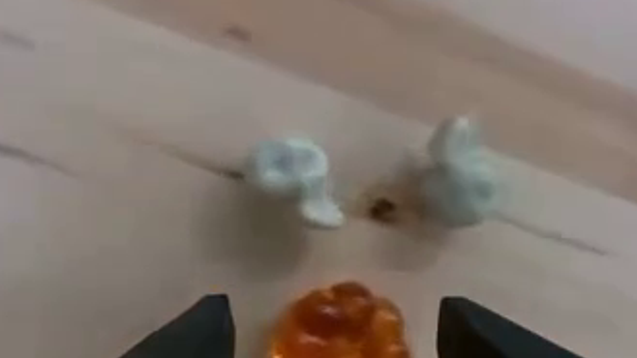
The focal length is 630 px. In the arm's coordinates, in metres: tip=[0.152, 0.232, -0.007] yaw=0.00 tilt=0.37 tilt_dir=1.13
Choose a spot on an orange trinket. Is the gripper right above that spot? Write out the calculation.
Orange trinket: pixel (339, 347)
Where the gripper would land: (344, 329)
Error right in the picture: about -0.002 m
Error up in the picture: about -0.002 m
Picture right, in the arm's axes = (cos(yaw), sin(yaw)) = (cos(0.00), sin(0.00)) = (1.000, 0.000)
Picture up, in the arm's axes = (-sin(yaw), cos(yaw)) = (0.000, 1.000)
Move = error right * picture right + error up * picture up = -0.002 * (1.000, 0.000) + (-0.002) * (0.000, 1.000) = (-0.002, -0.002) m
New position = tip + move = (0.152, 0.232) + (-0.002, -0.002) = (0.150, 0.230) m
Distance to move = sqrt((-0.002)^2 + (-0.002)^2) = 0.003 m
Lined up (within 0.02 m)? 0.003 < 0.02, so yes
